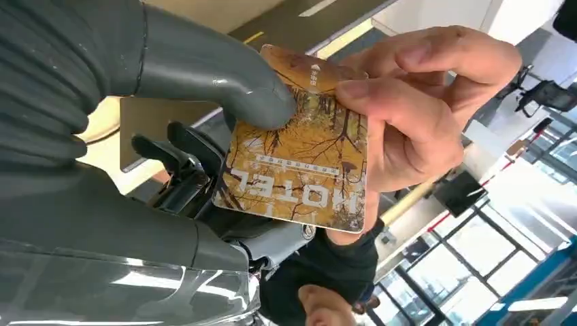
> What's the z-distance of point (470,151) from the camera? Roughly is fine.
approximately 2.98 meters
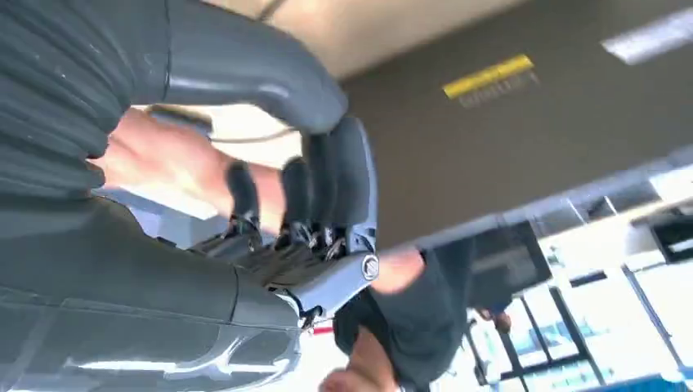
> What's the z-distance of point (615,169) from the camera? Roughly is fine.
approximately 0.21 meters
